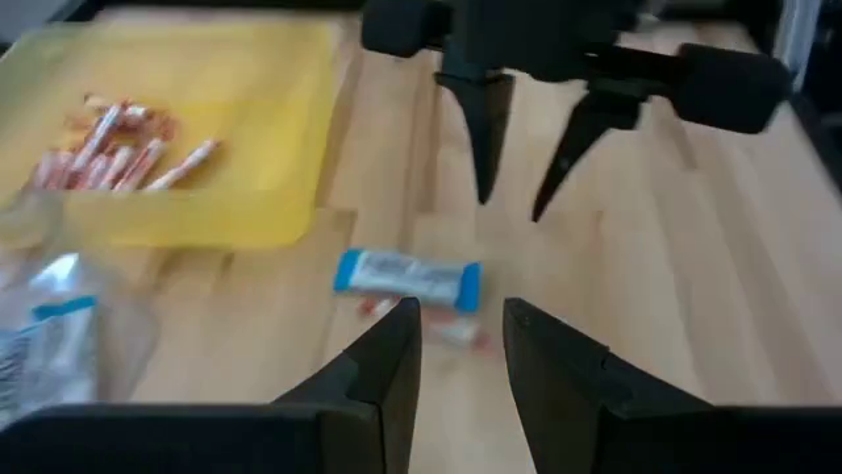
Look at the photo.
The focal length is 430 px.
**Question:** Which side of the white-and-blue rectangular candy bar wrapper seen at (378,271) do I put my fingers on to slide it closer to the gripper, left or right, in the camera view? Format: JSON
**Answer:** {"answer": "left"}

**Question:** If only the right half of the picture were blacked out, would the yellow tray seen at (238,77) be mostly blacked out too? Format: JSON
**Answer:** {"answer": "no"}

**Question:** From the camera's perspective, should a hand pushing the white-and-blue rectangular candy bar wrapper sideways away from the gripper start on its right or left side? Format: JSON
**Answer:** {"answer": "right"}

